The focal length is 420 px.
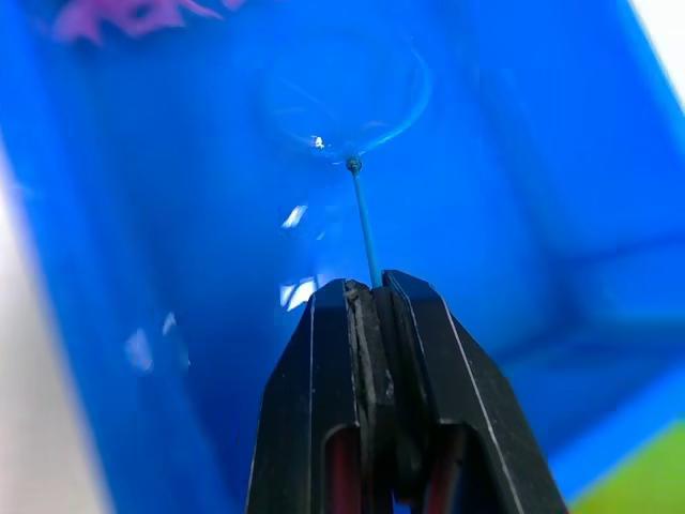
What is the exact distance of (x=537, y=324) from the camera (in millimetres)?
173

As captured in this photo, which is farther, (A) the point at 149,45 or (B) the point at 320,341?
(A) the point at 149,45

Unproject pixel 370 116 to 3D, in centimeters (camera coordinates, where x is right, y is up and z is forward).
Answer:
(1.1, 5.6, 17.0)

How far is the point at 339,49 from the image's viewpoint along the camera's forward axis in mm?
172

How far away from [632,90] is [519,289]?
8.1 centimetres

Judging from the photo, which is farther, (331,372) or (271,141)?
(271,141)

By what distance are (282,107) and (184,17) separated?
0.050m

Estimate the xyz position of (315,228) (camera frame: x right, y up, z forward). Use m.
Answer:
(-0.010, 0.009, 0.159)

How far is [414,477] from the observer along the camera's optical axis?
59mm

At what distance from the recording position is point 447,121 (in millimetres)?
180

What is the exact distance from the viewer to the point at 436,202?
0.565 feet

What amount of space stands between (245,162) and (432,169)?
0.249 feet

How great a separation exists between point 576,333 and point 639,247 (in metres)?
0.041

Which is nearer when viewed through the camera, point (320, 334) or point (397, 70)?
point (320, 334)

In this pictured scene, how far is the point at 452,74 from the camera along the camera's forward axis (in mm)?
183

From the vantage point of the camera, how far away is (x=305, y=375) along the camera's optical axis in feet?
0.203

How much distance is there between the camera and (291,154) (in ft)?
0.532

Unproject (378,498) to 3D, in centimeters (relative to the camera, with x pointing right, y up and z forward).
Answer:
(0.5, -3.6, 6.1)

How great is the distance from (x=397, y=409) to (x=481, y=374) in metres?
0.013

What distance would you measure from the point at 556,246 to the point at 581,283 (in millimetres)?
18

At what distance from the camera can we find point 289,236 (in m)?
0.156
